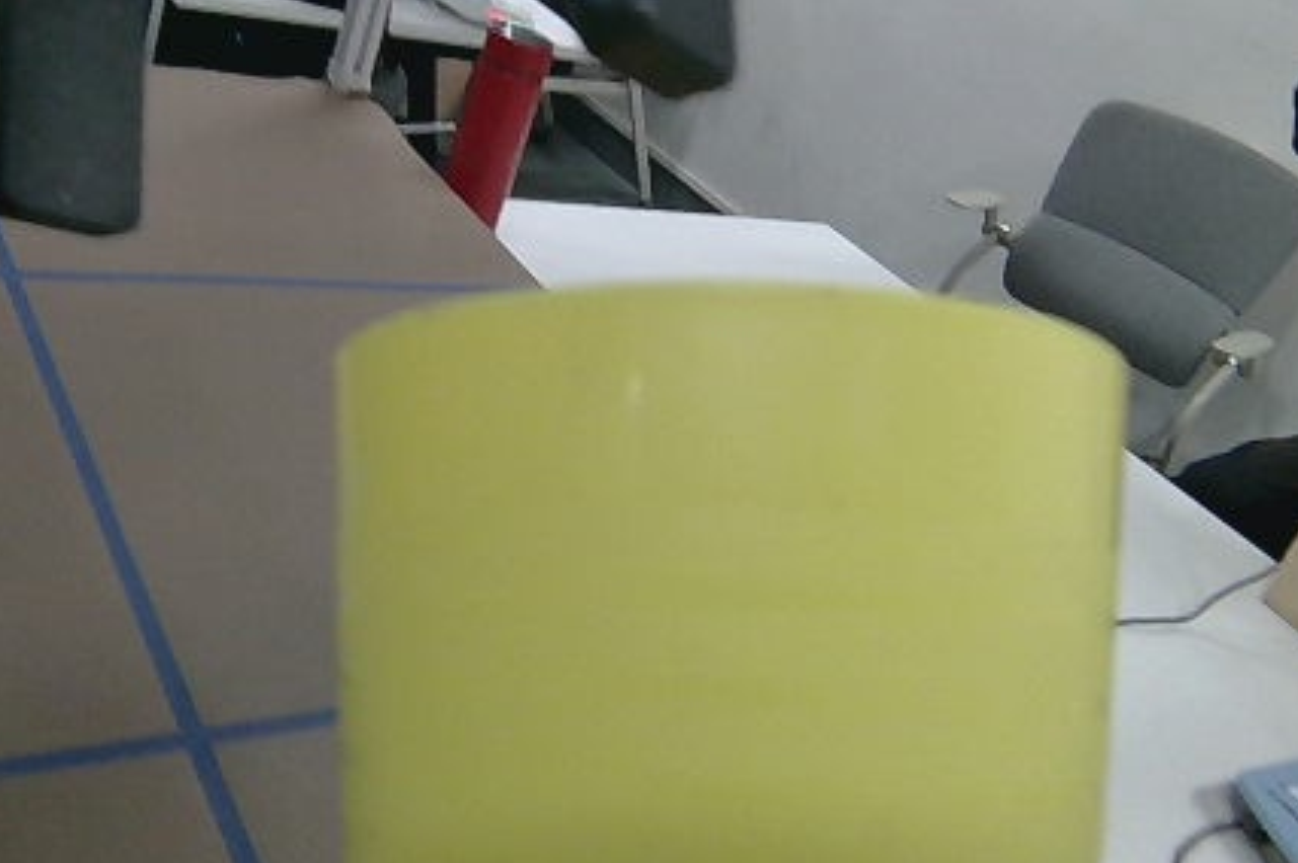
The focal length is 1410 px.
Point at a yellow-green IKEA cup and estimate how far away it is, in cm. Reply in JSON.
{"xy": [728, 603], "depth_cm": 10.8}
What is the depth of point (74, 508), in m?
0.696
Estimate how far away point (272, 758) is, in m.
0.593
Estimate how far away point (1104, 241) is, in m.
2.599
